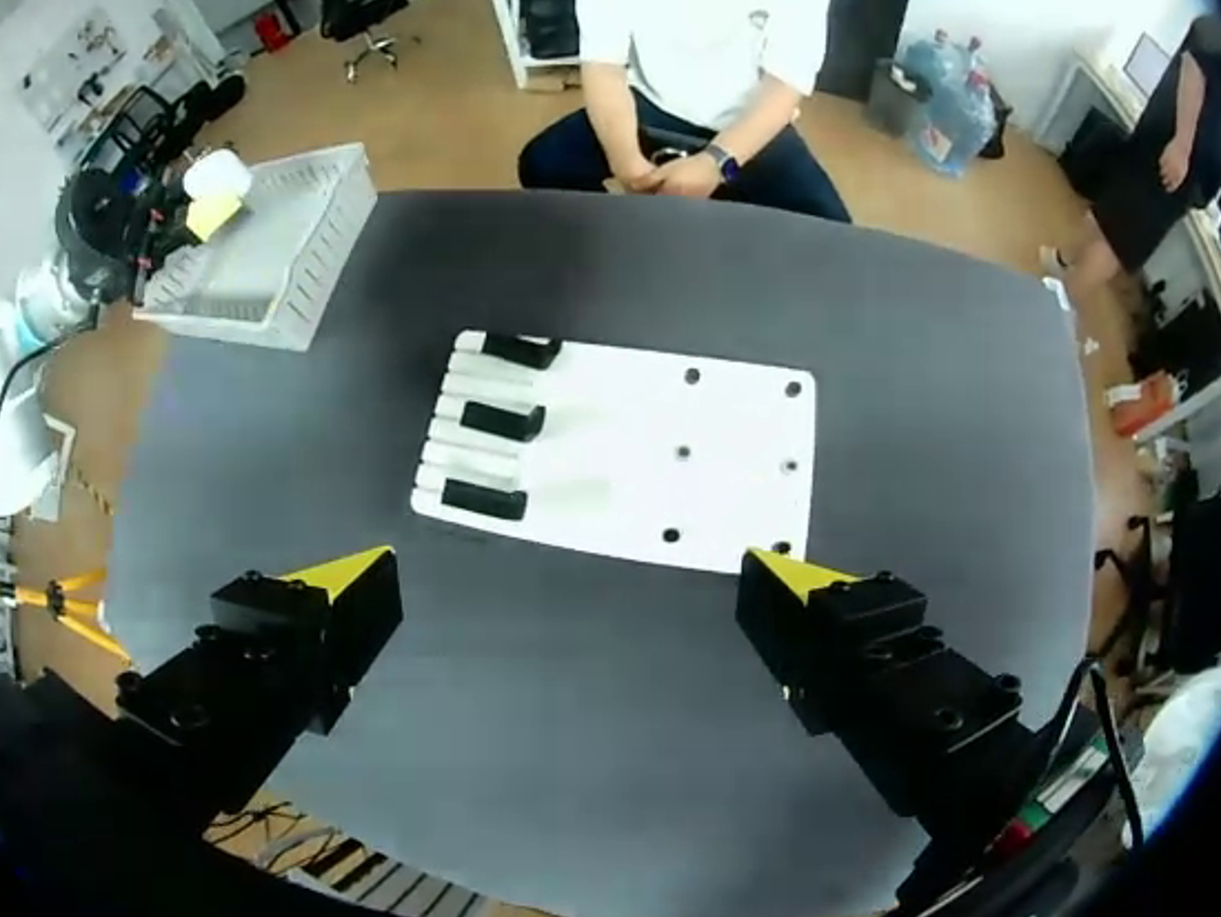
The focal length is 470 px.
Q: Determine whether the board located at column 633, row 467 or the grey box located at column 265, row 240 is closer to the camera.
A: The board.
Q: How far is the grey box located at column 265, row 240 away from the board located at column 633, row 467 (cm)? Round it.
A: 58 cm.
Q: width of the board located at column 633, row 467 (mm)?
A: 159 mm.
